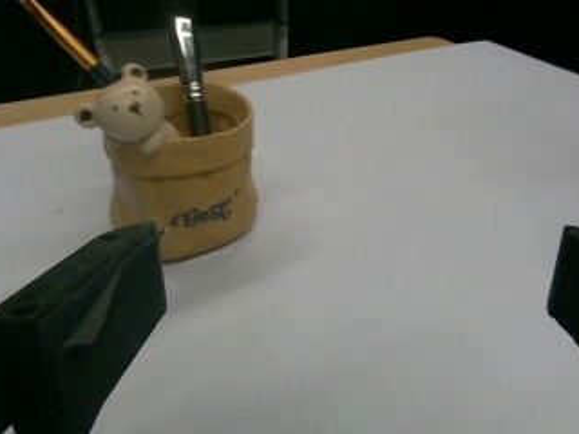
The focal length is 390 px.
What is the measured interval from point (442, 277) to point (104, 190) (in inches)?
9.05

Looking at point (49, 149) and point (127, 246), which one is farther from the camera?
point (49, 149)

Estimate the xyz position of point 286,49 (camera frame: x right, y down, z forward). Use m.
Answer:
(-0.009, -0.754, 1.765)

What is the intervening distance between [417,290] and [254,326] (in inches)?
3.67

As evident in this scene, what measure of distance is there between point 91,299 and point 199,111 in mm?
176

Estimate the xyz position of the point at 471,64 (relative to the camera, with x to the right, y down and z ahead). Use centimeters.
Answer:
(25.1, -21.1, 52.1)

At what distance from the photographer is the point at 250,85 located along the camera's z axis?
1.396 feet

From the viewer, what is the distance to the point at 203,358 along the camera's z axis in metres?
0.183

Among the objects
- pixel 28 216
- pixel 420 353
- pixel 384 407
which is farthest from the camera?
pixel 28 216

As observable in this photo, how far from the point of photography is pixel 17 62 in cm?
132.4

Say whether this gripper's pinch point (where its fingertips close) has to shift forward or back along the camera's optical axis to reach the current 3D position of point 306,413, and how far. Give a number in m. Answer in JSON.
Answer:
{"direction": "forward", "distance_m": 0.054}

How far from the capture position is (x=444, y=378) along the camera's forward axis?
7.03 inches

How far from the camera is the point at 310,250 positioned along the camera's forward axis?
240mm

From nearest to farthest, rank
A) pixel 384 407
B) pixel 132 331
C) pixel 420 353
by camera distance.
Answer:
pixel 132 331
pixel 384 407
pixel 420 353

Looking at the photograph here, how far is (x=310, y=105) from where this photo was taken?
15.60 inches

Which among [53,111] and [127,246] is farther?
[53,111]

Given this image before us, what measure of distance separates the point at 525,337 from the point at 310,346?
11.4cm

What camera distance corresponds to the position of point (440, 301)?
0.698 feet

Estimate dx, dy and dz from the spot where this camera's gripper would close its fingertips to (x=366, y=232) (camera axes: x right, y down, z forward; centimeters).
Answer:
(3.2, 0.3, 14.2)

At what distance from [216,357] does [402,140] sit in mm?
254

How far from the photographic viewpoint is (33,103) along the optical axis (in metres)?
0.412

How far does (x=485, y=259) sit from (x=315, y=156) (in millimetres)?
153

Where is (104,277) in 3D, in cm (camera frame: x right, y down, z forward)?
(-3.2, 1.0, 6.9)

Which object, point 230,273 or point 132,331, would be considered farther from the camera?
point 230,273

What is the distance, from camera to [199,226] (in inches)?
8.48

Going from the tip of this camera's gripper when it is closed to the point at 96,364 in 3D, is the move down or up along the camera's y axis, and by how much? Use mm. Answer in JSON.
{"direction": "down", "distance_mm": 17}

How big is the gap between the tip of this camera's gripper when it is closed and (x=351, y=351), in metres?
0.098
